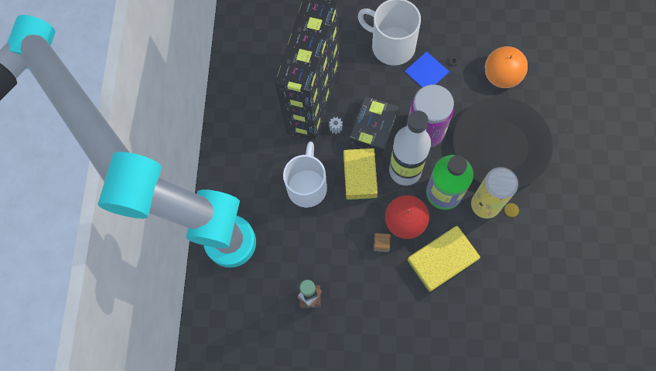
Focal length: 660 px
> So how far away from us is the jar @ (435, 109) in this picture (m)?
1.099 m
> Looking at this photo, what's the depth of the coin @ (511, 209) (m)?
1.171 m
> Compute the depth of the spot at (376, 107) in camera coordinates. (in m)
1.212 m
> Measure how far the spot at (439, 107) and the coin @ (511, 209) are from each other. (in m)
0.235 m
